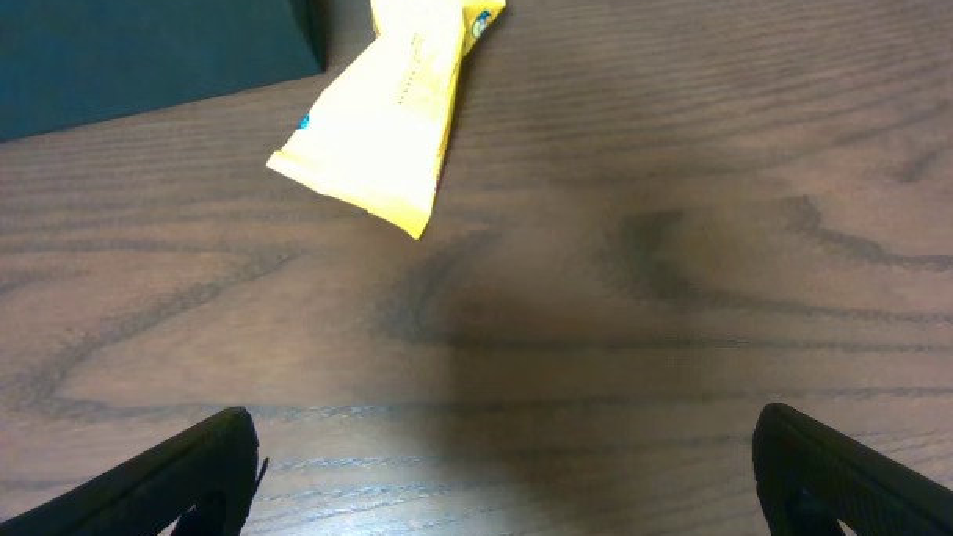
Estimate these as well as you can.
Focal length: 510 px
Does the yellow plastic sweet packet near (364, 152) lie left or right of the jaws?
left
What is the remaining forward travel for the fingers to reach the yellow plastic sweet packet near (364, 152)?
13.1 centimetres
As seen by the hand camera, should the hand move up or down to line up on the yellow plastic sweet packet near (364, 152)?
up
